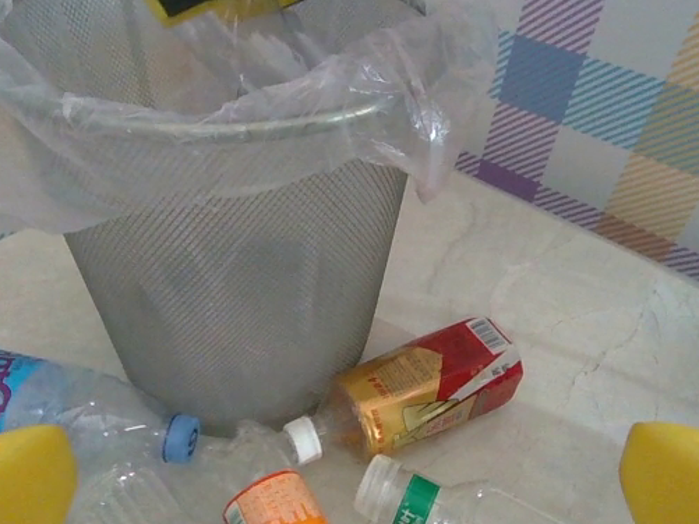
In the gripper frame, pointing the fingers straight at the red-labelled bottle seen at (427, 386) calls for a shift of 2.4 inches right and 7.3 inches down.
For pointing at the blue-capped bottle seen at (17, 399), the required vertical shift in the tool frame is down.
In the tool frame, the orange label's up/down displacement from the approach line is 8.2 inches down.
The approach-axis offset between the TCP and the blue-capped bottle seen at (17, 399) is 8.2 inches.
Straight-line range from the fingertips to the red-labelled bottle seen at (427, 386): 12.1 inches.
